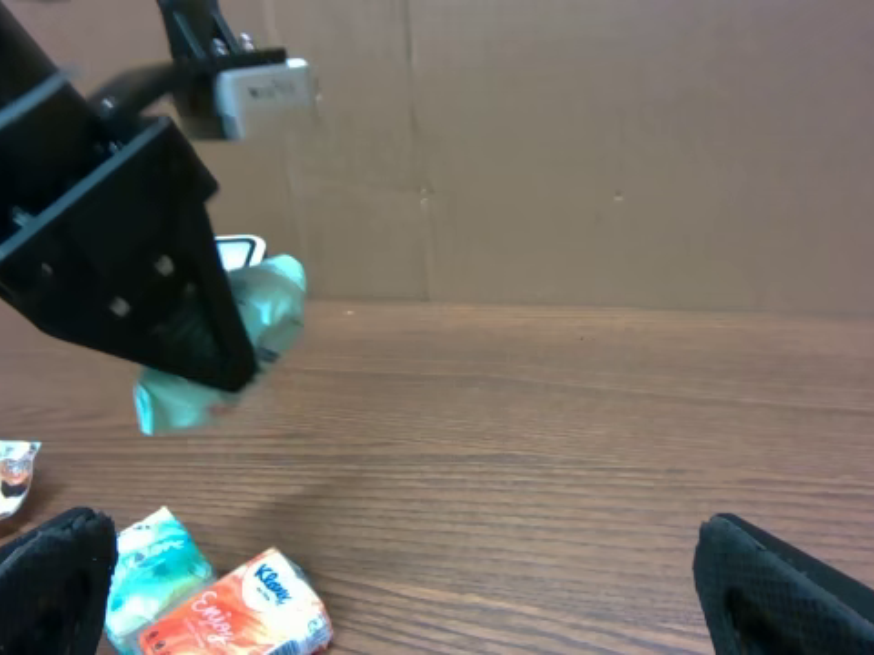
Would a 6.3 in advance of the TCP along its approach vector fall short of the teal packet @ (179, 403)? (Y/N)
N
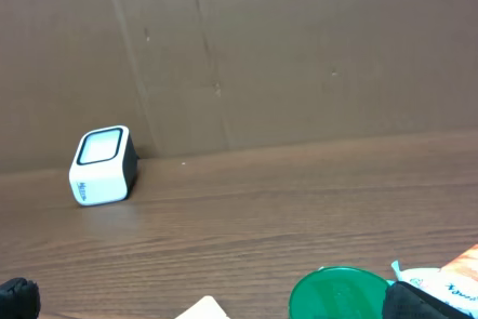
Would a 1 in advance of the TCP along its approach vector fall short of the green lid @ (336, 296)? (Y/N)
Y
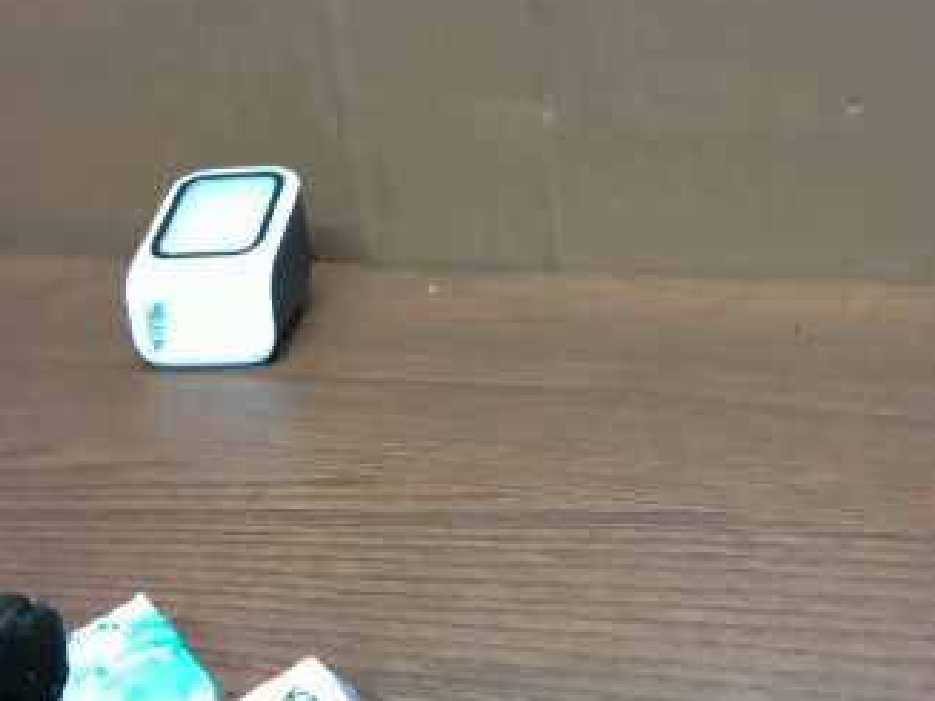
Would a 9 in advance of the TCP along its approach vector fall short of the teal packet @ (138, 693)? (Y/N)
N
